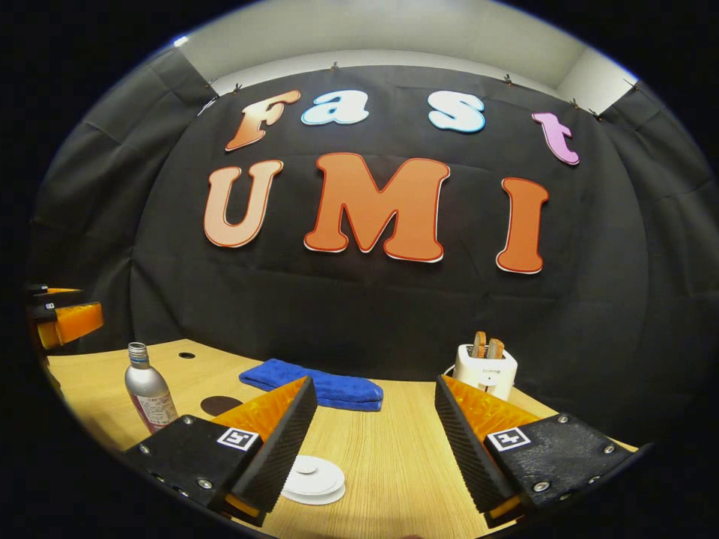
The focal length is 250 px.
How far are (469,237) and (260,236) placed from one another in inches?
21.66

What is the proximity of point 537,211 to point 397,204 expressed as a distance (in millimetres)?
397

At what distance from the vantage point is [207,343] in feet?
2.08

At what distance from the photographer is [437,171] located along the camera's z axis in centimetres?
54.9

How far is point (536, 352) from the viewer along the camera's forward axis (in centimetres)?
51.4

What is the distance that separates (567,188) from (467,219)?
1.297ft

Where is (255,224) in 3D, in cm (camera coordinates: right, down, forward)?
(-29.2, -14.3, 61.0)

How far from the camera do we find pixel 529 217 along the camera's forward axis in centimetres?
51.0

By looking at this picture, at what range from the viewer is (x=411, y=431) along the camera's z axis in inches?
13.89

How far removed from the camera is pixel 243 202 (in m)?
0.62

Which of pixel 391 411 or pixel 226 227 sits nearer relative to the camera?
pixel 391 411

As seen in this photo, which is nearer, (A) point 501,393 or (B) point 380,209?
(A) point 501,393

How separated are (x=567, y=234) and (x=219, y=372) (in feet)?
3.46

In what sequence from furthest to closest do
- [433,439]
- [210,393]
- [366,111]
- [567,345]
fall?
[366,111], [567,345], [210,393], [433,439]

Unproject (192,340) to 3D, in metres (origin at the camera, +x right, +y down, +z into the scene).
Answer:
(-0.580, 0.267, 0.638)

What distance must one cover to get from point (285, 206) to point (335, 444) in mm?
628

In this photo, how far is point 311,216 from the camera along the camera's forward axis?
59.6cm

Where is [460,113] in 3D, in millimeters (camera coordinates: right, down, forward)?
(313, -576, 560)

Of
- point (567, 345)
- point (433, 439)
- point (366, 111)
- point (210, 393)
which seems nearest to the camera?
point (433, 439)

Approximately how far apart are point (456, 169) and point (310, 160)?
0.40m

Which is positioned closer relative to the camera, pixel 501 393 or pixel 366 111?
pixel 501 393

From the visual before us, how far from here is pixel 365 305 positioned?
1.939ft

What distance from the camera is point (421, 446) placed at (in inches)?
11.67
